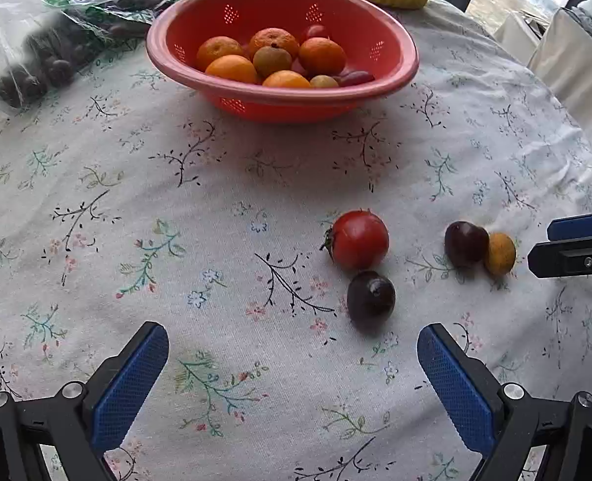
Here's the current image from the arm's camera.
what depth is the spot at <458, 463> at Roughly 5.0 in from the viewpoint.
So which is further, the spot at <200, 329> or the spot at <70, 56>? My answer is the spot at <70, 56>.
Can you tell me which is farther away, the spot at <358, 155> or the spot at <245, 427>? I think the spot at <358, 155>.
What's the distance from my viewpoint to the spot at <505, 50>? I'd say 13.6 in.
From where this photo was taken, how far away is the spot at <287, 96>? 5.4 in from the camera.
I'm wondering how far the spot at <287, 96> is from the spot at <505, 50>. That's roughly 19.1 in.
